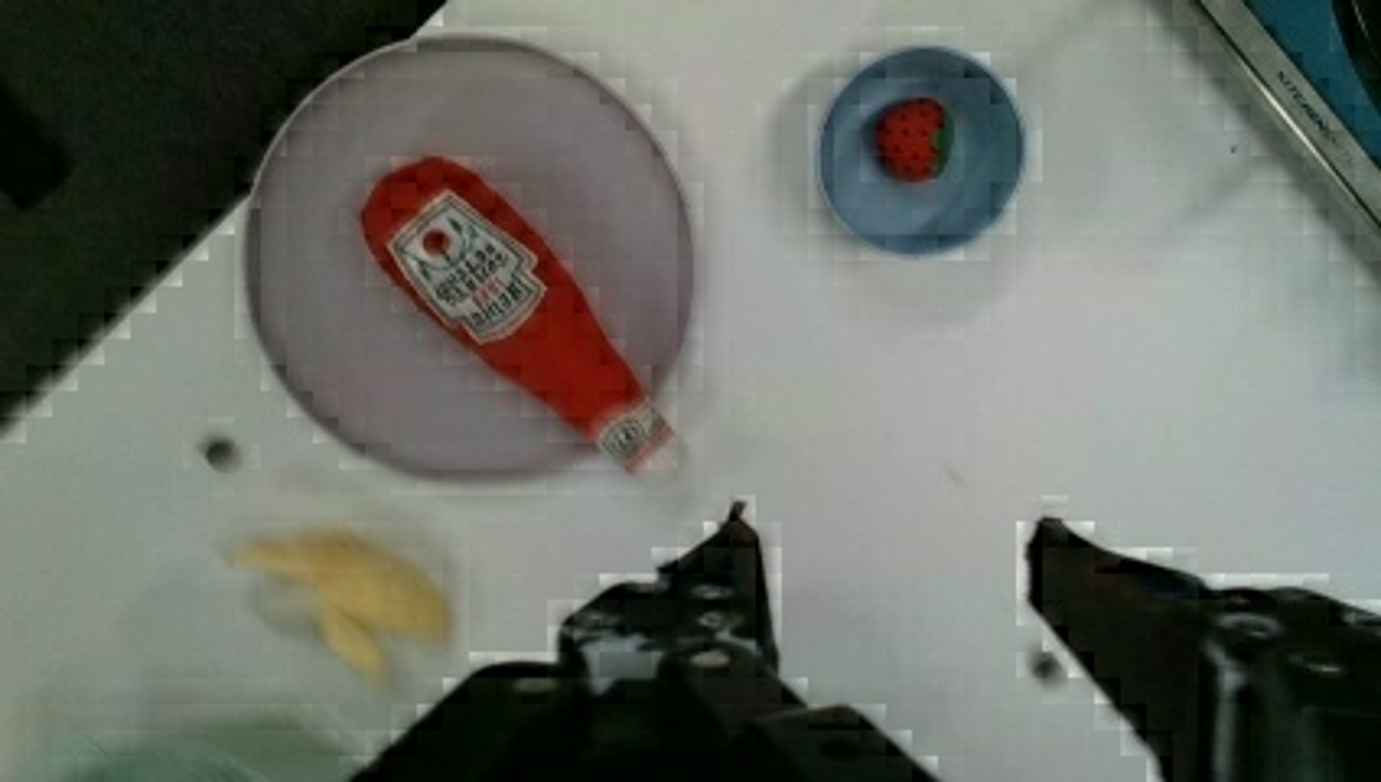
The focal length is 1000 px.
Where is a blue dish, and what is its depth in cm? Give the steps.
Pixel: (923, 219)
Edges: (848, 226), (995, 78)
Size in pixels = √((995 - 848)² + (226 - 78)²) = 209 px
True size ≈ 10.8 cm
Distance from the camera = focal length · true size / size in pixels = 1000 · 10.8 / 209 = 51.7 cm
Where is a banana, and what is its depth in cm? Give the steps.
Pixel: (346, 591)
Edges: (314, 624), (386, 545)
Size in pixels = √((386 - 314)² + (624 - 545)²) = 107 px
True size ≈ 5.7 cm
Distance from the camera = focal length · true size / size in pixels = 1000 · 5.7 / 107 = 53.3 cm
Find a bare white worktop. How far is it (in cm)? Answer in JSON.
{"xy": [1008, 376], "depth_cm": 56.7}
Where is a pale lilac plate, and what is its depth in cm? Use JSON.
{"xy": [343, 405], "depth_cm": 54.5}
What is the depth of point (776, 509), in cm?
55.7
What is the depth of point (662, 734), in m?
0.103
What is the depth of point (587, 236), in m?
0.546
